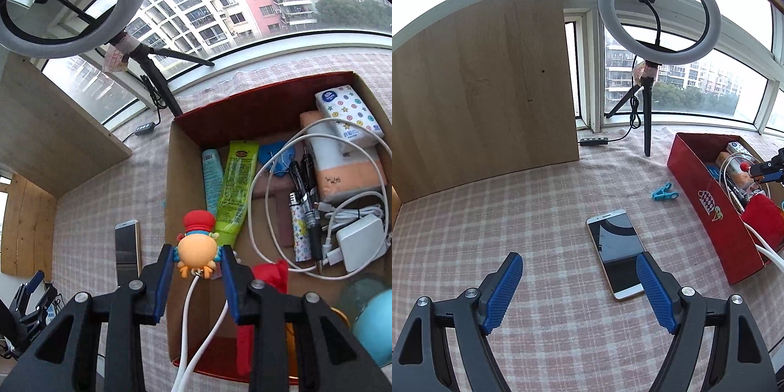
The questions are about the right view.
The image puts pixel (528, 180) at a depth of 38.0 centimetres.
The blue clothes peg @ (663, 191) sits 35.1 centimetres from the camera.
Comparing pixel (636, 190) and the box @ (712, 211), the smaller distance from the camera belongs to the box @ (712, 211).
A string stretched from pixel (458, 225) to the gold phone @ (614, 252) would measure 30.8 centimetres.
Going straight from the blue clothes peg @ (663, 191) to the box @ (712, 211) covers 11.0 centimetres.
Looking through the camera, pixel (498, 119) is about 31.9 centimetres away.
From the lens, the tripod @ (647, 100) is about 36.9 centimetres away.
